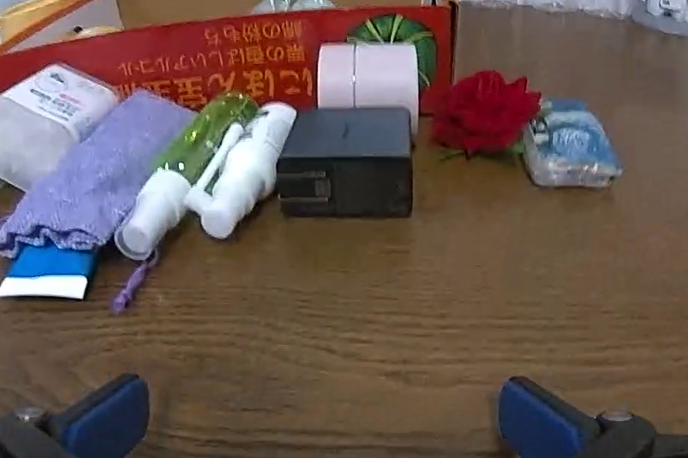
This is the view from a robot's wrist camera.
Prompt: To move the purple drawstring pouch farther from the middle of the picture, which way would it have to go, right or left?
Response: left

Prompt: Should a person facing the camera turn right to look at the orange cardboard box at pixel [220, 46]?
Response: yes

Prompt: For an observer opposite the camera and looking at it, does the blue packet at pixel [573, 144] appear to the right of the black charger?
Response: no

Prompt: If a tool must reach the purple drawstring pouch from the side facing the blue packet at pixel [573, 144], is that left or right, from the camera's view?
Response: right

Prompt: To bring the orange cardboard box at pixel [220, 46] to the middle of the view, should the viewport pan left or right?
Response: left

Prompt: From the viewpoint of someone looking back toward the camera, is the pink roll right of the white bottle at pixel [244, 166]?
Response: no

